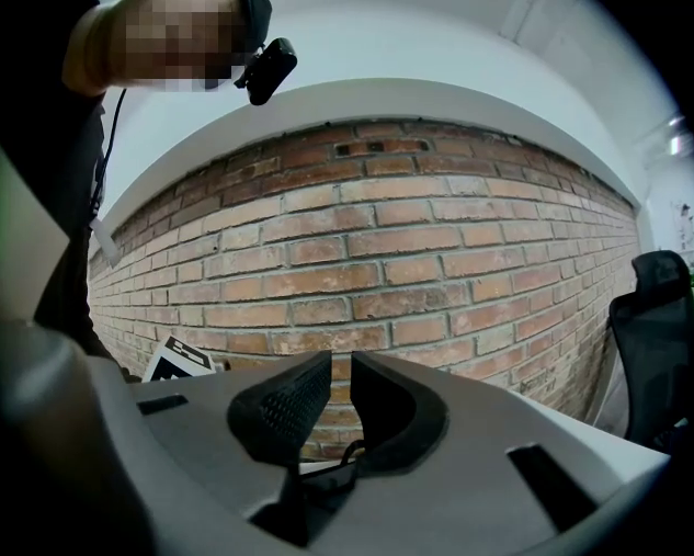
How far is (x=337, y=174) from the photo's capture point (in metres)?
0.310

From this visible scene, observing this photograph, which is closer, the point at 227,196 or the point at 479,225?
the point at 479,225

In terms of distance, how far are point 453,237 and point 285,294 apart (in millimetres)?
348

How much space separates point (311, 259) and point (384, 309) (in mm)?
165

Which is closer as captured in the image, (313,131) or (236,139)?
(236,139)

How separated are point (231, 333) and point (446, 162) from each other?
2.008 ft

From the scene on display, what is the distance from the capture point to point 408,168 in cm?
29.9

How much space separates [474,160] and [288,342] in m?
0.583

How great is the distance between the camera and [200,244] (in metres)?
0.328

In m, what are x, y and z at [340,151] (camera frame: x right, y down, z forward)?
(-0.013, -0.277, 0.310)

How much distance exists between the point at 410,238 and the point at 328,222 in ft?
0.525

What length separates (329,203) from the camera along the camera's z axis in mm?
309

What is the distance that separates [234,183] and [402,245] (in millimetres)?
422

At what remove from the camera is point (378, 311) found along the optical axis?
29.7cm

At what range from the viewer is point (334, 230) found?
0.307m

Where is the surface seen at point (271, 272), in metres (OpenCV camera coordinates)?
(-0.152, -0.011, 0.315)

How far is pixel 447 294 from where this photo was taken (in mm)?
289

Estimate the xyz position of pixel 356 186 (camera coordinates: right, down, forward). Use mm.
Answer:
(20, -183, 306)

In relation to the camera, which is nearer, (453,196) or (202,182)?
(453,196)

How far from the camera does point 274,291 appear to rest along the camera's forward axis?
311 millimetres

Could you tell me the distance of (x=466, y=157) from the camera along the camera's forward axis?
0.944 ft
